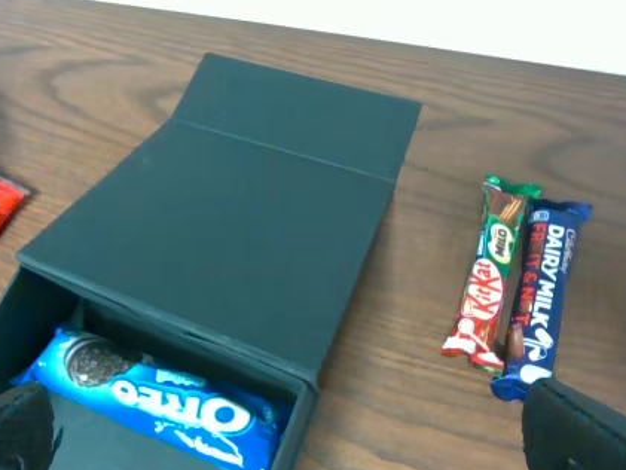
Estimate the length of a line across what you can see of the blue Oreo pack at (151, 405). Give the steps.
Real span ≈ 4.2 cm
Edges: (140, 432), (168, 368)
Span in pixels = √((168 − 140)² + (432 − 368)²) = 70 px
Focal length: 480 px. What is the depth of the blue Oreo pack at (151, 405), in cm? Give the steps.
Depth = focal length × real span / span in pixels = 480 × 4.2 / 70 = 28.8 cm
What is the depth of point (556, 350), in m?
0.302
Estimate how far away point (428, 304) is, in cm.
33.8
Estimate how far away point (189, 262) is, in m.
0.308
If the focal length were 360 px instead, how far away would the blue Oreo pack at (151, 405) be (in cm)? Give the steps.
Depth = focal length × real span / span in pixels = 360 × 4.2 / 70 = 21.6 cm
